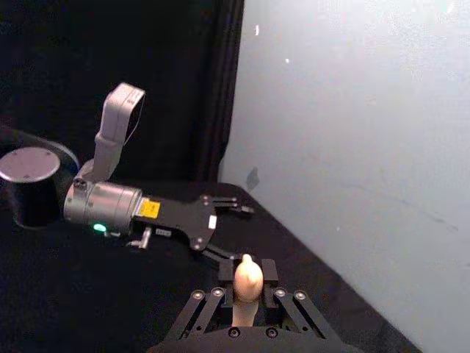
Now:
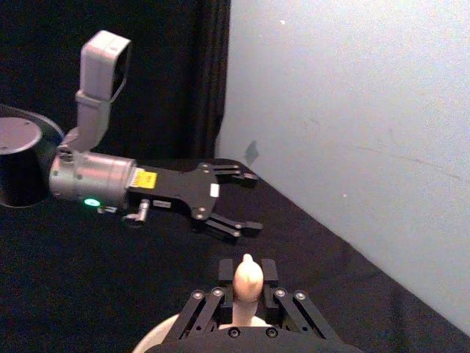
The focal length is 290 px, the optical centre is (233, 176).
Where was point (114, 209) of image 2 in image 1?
[119, 234]
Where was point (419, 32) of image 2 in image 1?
[408, 85]
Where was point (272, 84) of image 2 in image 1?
[275, 116]
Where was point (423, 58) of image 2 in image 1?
[411, 108]
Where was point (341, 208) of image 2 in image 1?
[334, 241]
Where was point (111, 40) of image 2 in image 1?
[129, 93]
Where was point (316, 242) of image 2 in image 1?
[309, 273]
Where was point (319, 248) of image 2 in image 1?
[310, 279]
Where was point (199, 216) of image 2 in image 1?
[196, 247]
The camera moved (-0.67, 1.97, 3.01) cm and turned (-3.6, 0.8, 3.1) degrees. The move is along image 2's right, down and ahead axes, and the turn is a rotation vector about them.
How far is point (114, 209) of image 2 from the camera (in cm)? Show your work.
Match in image 1: (119, 234)
Lens distortion: small
With the camera's turn undone = (119, 234) rotated by (3.6, -0.8, -3.1) degrees = (118, 222)
Parallax in y = 222 − 209 = 13 px
Pixels from centre = 222 − 176 = 46 px
Depth = (focal length × move down − pixels from centre × move ahead) ÷ parallax = (290 × 1.97 − 46 × 3.01) ÷ 13 = (571.3 − 138.46) ÷ 13 = 432.84 ÷ 13 = 33.3 cm
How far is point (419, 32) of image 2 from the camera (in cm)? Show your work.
Match in image 1: (408, 85)
Lens distortion: small
With the camera's turn undone = (408, 85) rotated by (3.6, -0.8, -3.1) degrees = (401, 56)
Parallax in y = 56 − 32 = 24 px
Pixels from centre = 56 − 176 = -120 px
Depth = (focal length × move down − pixels from centre × move ahead) ÷ parallax = (290 × 1.97 − (-120) × 3.01) ÷ 24 = (571.3 − (-361.2)) ÷ 24 = 932.5 ÷ 24 = 38.9 cm
